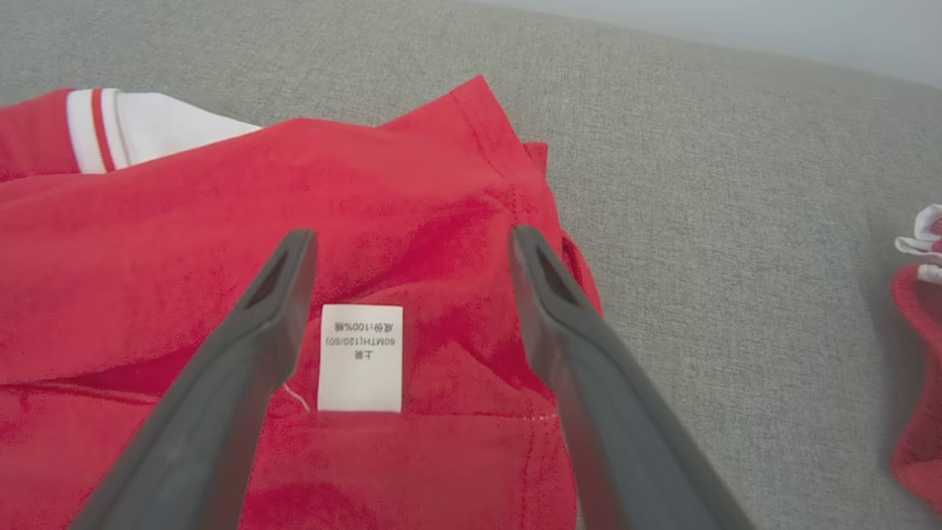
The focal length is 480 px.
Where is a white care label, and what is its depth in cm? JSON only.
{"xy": [360, 352], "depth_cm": 15.0}
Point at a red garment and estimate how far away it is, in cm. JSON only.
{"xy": [17, 283], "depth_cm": 14.6}
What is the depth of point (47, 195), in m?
0.158
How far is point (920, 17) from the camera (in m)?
0.375
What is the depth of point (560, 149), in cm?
23.8
